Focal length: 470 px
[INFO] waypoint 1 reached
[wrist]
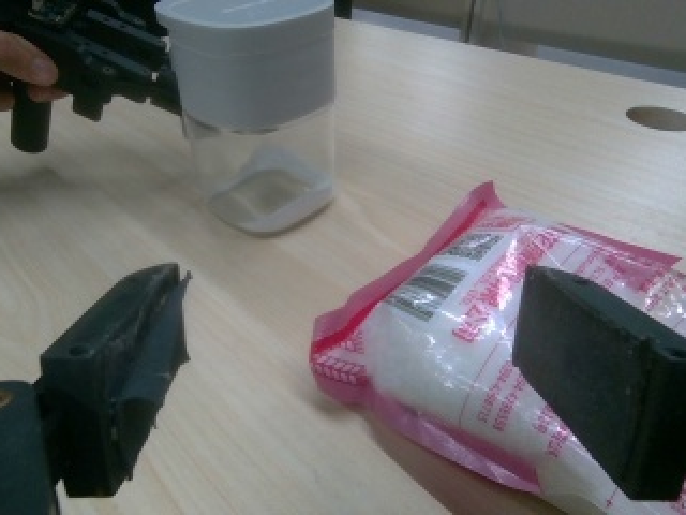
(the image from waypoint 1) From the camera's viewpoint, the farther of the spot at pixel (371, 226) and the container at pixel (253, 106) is the spot at pixel (371, 226).
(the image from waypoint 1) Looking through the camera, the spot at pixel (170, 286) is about 8.7 cm away.
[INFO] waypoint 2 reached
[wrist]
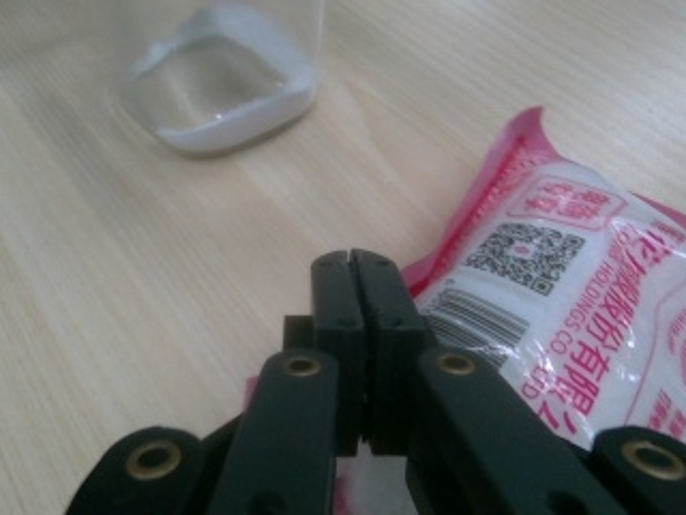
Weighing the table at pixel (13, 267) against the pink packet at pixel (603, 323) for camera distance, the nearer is the pink packet.
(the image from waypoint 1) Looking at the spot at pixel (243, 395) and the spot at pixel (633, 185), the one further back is the spot at pixel (633, 185).
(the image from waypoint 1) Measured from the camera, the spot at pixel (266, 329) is 21.5 cm away.
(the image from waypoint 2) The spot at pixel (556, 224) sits 12.3 cm from the camera.
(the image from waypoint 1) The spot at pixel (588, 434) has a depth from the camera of 8.3 cm.
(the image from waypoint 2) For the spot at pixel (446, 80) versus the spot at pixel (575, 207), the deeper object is the spot at pixel (446, 80).
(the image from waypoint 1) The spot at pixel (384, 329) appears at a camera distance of 17.3 cm.
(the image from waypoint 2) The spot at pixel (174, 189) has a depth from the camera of 16.3 cm.
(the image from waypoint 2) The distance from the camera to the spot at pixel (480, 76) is 23.2 cm.
